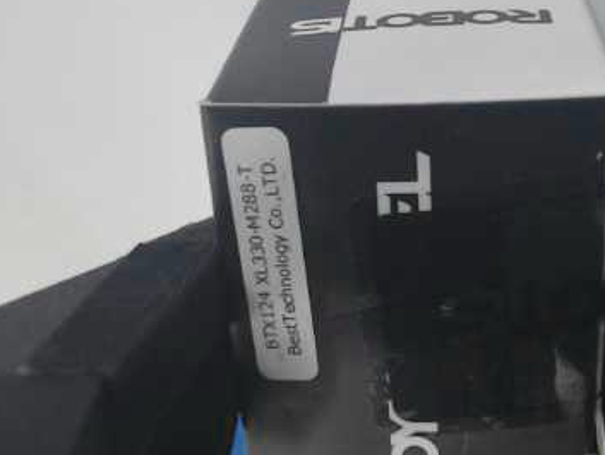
From this vantage point, how far off is pixel (131, 2)? Tell me briefly. -> 0.175 meters from the camera.
Find the distance between the box @ (422, 285) and the camera. Tell me briefly. -> Its depth is about 0.143 meters.
How far is pixel (86, 107) beyond pixel (576, 435) as seen from the camera? Tell me briefly. -> Close to 0.032 meters.
Measure the straight-line distance from the box @ (422, 285) to pixel (576, 435). Tell me briefly. -> Close to 0.032 meters.
Quick one: depth of pixel (235, 220)? Tell me briefly. -> I'd say 0.141 meters.
Is the gap between the camera and pixel (199, 148) smaller than 0.1 meters? Yes or no? -> no
